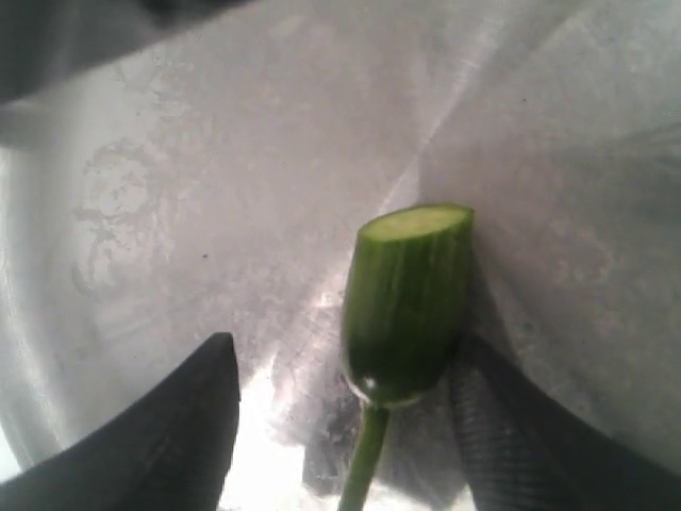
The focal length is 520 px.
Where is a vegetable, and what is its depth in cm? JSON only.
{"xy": [408, 279], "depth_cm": 10.6}
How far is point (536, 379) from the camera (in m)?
0.120
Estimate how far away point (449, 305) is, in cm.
10.9
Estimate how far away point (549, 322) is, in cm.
12.1
